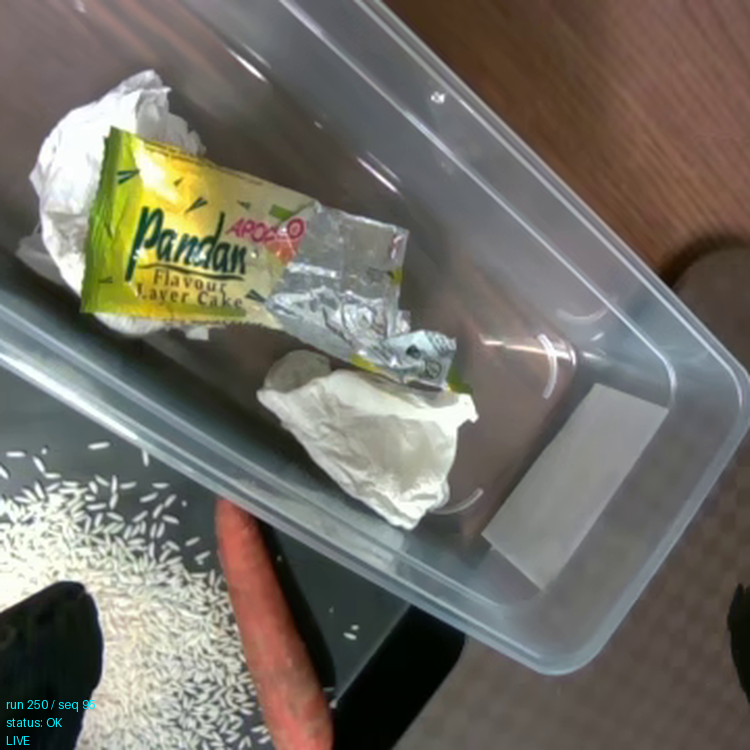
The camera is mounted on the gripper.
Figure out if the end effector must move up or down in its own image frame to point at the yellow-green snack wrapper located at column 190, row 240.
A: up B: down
A
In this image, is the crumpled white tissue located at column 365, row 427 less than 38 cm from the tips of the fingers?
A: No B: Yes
B
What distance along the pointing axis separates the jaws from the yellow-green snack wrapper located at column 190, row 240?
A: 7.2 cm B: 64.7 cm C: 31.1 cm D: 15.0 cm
D
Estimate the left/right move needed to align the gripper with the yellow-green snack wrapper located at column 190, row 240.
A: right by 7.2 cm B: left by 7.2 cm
B
